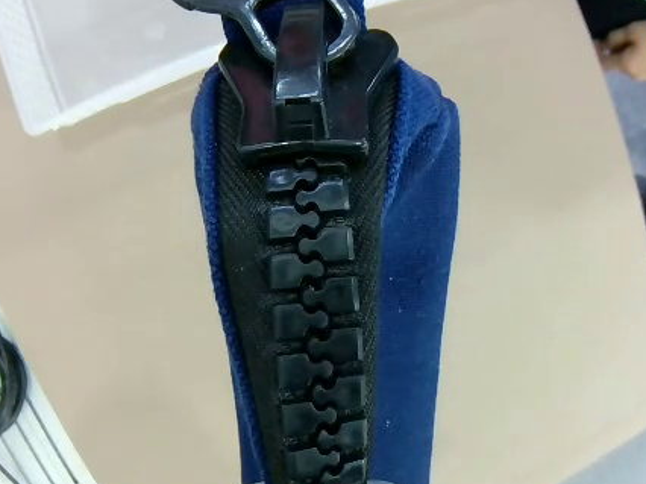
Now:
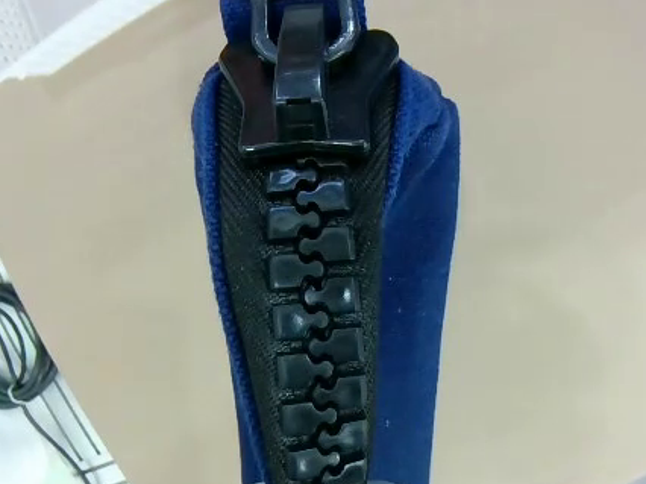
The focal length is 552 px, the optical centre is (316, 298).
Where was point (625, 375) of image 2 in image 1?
[544, 399]
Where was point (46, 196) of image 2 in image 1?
[53, 242]
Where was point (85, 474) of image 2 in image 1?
out of view
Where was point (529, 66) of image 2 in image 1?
[483, 156]
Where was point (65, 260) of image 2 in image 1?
[69, 304]
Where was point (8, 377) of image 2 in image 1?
out of view
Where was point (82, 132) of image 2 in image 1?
[96, 185]
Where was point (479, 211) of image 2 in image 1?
hidden
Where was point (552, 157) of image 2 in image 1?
[495, 229]
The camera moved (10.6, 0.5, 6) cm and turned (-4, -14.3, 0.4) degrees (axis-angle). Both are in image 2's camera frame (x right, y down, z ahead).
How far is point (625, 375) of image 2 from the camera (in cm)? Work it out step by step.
In image 1: (544, 399)
Lens distortion: too large to triangulate
Depth by eye: about 39.2 cm
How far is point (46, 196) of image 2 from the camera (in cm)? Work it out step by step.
In image 1: (53, 242)
Lens distortion: too large to triangulate
Depth by eye: about 39.5 cm
